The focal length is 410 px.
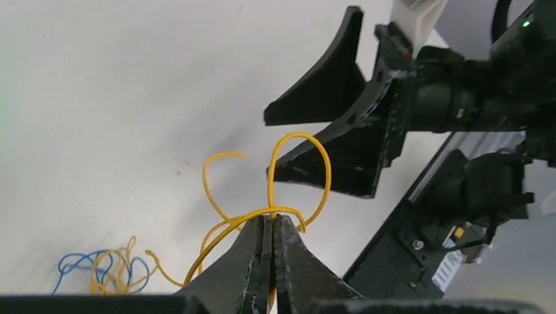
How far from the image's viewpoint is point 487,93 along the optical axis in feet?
0.96

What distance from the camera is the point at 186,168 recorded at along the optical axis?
1.550 feet

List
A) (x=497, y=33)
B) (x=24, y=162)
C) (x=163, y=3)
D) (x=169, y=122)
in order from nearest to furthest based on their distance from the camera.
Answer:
(x=497, y=33) < (x=24, y=162) < (x=169, y=122) < (x=163, y=3)

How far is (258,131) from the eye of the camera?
0.52m

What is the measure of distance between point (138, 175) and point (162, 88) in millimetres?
110

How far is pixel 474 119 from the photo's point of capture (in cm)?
30.1

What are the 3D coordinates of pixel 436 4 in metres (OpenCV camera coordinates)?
(0.100, -0.097, 0.262)

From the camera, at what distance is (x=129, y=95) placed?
470mm

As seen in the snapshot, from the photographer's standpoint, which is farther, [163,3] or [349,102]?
[163,3]

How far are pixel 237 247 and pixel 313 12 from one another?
0.56 m

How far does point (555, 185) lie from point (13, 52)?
1.996ft

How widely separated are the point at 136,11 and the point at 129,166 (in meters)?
0.20

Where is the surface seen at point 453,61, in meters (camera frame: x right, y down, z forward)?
(0.128, -0.069, 0.300)

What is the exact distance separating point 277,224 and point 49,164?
37.2 cm

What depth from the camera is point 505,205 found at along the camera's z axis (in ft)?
1.59

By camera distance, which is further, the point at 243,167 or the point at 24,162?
the point at 243,167

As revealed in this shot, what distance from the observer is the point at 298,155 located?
0.965ft

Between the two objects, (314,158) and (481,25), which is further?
(481,25)

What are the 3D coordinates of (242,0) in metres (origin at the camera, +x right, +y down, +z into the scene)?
(-0.050, -0.212, 0.565)

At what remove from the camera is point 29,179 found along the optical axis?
40.7cm

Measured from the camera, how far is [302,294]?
76 mm

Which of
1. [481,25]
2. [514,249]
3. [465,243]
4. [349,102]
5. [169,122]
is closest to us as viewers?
[349,102]

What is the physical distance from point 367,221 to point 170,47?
34.0cm
